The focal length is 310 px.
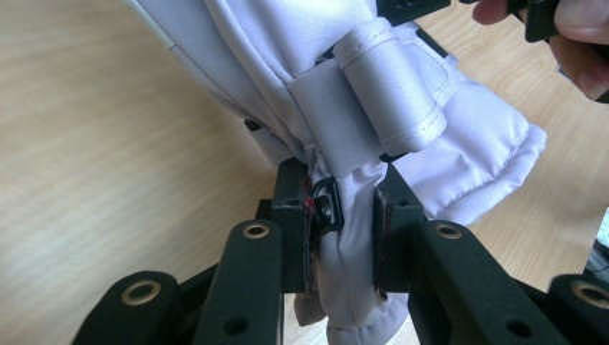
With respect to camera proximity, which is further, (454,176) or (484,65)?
(484,65)

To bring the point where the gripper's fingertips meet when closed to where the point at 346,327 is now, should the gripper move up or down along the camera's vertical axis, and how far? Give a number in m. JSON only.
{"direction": "down", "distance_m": 0.039}

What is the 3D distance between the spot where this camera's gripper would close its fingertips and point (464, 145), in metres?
0.060

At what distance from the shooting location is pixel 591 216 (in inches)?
10.05

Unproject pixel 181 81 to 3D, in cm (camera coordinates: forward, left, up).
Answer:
(20.2, 8.0, 5.9)

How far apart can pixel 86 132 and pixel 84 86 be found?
3.2 centimetres

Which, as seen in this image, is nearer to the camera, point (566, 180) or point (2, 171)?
point (2, 171)

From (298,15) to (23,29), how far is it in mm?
205

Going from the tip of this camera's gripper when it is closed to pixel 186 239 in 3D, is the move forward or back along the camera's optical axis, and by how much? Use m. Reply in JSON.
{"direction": "forward", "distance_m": 0.046}

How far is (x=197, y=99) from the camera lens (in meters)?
0.198

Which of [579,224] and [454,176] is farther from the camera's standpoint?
[579,224]

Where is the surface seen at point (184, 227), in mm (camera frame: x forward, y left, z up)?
(162, 62, -29)

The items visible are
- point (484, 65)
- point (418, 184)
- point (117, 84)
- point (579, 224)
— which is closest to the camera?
point (418, 184)

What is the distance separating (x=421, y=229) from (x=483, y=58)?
315 mm

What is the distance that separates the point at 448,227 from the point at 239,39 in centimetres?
6.9

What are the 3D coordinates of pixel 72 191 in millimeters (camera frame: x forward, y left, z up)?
(154, 116, -9)

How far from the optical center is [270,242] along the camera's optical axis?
0.222 feet

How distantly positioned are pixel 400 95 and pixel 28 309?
0.167 meters

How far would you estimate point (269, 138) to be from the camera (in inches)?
4.26

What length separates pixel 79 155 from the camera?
0.163m

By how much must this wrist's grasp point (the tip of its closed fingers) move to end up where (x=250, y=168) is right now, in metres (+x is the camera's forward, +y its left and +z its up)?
(0.074, 0.042, 0.010)

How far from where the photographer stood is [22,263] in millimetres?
136

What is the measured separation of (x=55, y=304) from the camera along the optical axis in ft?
0.435

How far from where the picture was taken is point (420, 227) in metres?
0.076

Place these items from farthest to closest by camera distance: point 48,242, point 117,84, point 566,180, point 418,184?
point 566,180
point 117,84
point 48,242
point 418,184

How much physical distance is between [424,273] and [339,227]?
0.025 metres

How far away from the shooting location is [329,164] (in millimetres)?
86
